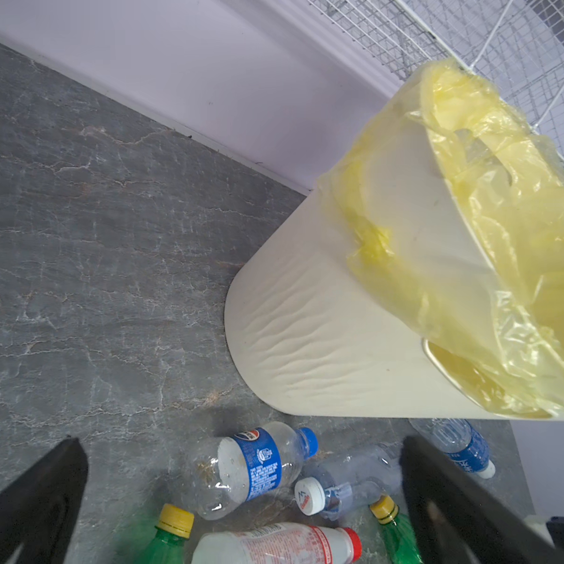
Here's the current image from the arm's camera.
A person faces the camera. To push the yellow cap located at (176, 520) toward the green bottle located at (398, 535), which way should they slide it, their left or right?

Left

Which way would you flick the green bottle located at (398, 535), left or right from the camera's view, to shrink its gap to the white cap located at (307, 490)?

Left

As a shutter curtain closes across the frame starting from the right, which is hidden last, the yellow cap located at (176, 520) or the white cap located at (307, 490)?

The yellow cap

